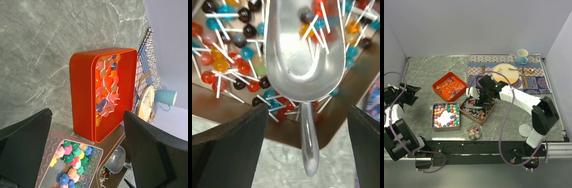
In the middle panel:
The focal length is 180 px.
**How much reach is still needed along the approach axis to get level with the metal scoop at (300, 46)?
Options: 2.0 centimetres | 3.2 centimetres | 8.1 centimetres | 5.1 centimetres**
8.1 centimetres

